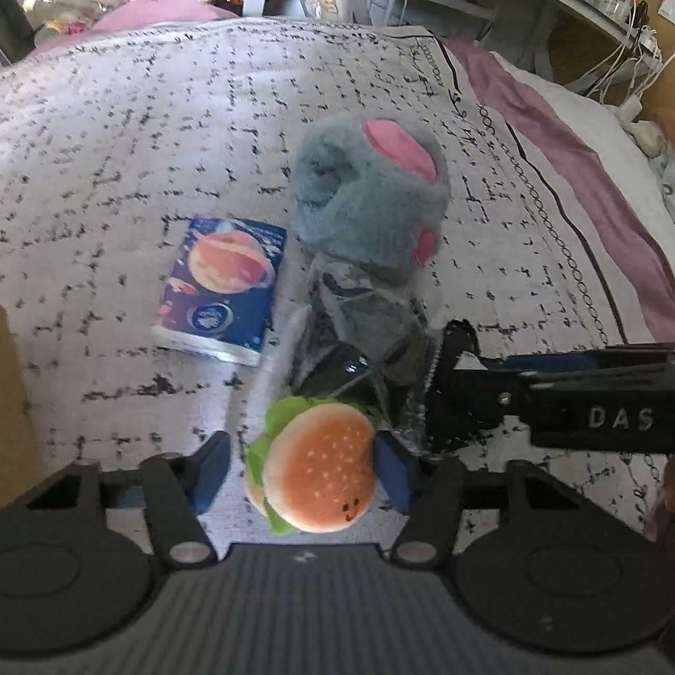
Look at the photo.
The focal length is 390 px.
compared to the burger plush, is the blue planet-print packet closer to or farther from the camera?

Farther

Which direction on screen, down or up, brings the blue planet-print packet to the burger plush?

Down

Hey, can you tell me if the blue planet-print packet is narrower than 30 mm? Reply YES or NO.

NO

